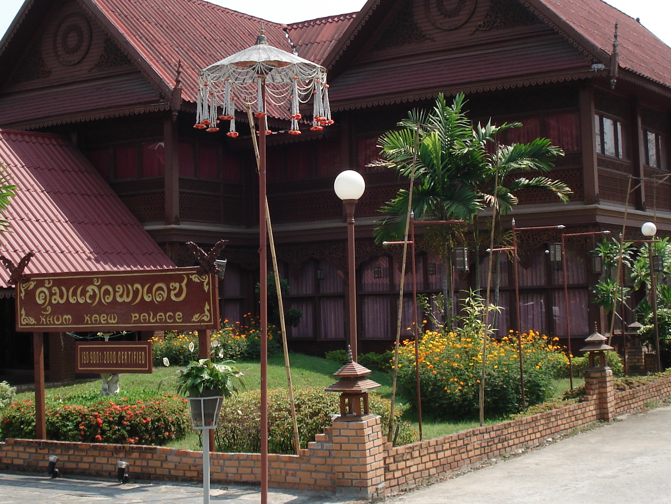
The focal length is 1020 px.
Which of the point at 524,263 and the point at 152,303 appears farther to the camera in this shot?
the point at 524,263

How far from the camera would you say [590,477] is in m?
11.0

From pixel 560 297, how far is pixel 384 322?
4.26m

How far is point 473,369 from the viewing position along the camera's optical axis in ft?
47.1

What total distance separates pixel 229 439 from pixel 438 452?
235 centimetres

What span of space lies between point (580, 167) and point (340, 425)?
42.0ft

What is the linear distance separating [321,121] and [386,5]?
14.3 m

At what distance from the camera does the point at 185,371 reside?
9468 mm

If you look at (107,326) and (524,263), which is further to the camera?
(524,263)

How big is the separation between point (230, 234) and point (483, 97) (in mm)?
6868

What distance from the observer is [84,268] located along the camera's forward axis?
67.4 ft

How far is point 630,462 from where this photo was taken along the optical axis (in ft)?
38.6

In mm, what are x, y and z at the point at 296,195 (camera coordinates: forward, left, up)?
(25229, 971, 1408)

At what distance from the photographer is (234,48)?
26980 mm

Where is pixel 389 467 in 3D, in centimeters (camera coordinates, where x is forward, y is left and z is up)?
(1039, -54, -218)

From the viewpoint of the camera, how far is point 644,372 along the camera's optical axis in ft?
62.6

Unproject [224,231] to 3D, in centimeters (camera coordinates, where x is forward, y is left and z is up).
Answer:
(2437, 267, 50)

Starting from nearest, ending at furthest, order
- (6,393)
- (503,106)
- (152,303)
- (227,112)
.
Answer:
1. (227,112)
2. (152,303)
3. (6,393)
4. (503,106)

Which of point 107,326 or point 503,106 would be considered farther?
point 503,106

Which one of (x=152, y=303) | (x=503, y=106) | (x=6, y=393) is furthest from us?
(x=503, y=106)

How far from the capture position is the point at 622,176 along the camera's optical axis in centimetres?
2279

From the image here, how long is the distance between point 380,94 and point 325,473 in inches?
555

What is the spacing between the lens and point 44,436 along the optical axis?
1243 cm
